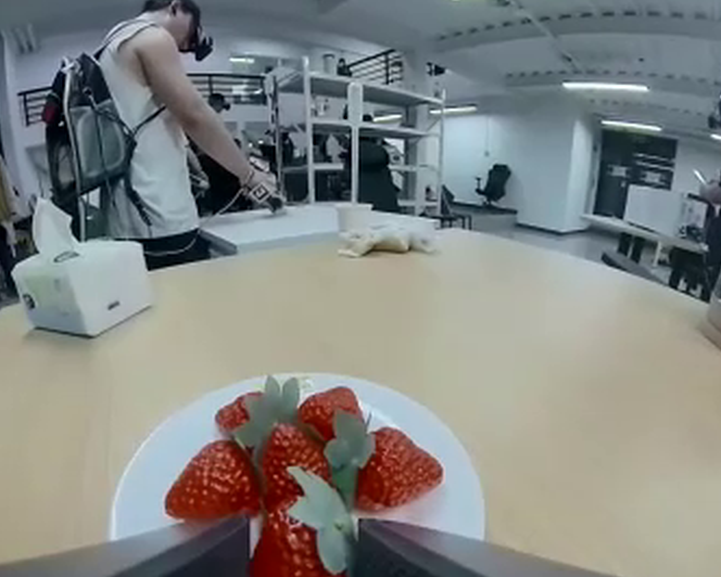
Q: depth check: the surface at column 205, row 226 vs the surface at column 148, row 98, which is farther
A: The surface at column 205, row 226.
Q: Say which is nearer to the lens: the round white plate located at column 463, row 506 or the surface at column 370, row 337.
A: The round white plate located at column 463, row 506.
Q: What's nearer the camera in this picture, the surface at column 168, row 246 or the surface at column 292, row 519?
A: The surface at column 292, row 519.
